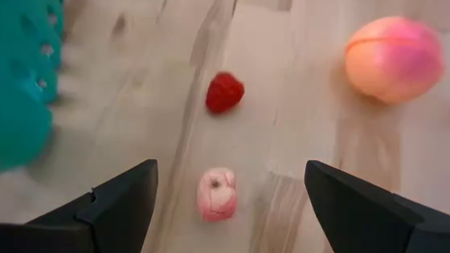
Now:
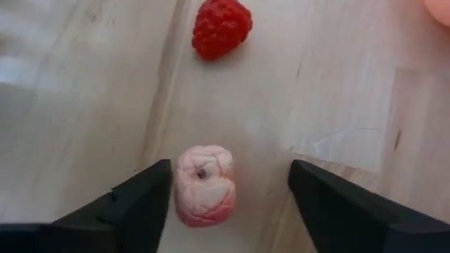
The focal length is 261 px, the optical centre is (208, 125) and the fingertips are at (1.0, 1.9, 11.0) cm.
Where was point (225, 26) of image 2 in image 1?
[228, 93]
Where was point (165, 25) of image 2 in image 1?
[186, 91]
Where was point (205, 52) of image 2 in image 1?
[215, 109]
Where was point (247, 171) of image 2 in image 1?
[242, 187]
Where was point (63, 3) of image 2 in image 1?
[117, 75]
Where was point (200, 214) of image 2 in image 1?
[215, 210]
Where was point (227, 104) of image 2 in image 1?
[229, 142]
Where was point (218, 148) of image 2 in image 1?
[226, 169]
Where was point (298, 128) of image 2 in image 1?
[275, 159]
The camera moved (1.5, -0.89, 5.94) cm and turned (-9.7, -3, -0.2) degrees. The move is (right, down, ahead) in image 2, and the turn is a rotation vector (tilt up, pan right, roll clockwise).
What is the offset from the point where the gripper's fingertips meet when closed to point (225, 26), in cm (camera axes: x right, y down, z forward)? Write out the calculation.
Match in image 1: (228, 93)
Lens distortion: small
Without the rotation = (228, 93) rotated by (9.7, 3, 0.2) degrees = (243, 47)
Parallax in y = 47 - 26 = 21 px
Pixels from centre = 47 - 125 = -78 px
Depth = (focal length × move down - pixels from centre × move ahead) / parallax = (261 × (-0.89) - (-78) × 5.94) / 21 = (-232.29 - (-463.32)) / 21 = 231.03 / 21 = 11.0 cm
Right of the camera = (x - centre x) × depth / focal length = (225 - 208) × 11.0 / 261 = 0.7 cm
Down from the camera = (y - centre y) × depth / focal length = (26 - 125) × 11.0 / 261 = -4.2 cm
From the fingertips = (right, down, depth) - fingertips = (0.7, -4.2, 11.0) - (1.0, 1.9, 11.0) = (-0.3, -6.1, 0.0) cm
Is that point where the fingertips would close? no
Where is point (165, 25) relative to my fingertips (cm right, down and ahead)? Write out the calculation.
Match in image 1: (186, 91)
Lens distortion: small
Without the rotation = (186, 91) rotated by (9.7, 3, 0.2) degrees = (199, 45)
Parallax in x = 199 - 165 = 34 px
Pixels from centre = 199 - 208 = -9 px
Depth = (focal length × move right - pixels from centre × move ahead) / parallax = (261 × 1.5 - (-9) × 5.94) / 34 = (391.5 - (-53.46)) / 34 = 444.96 / 34 = 13.1 cm
Right of the camera = (x - centre x) × depth / focal length = (165 - 208) × 13.1 / 261 = -2.2 cm
Down from the camera = (y - centre y) × depth / focal length = (25 - 125) × 13.1 / 261 = -5.0 cm
From the fingertips = (right, down, depth) - fingertips = (-2.2, -5.0, 13.1) - (1.0, 1.9, 11.0) = (-3.2, -6.9, 2.1) cm
Is that point where the fingertips would close? no
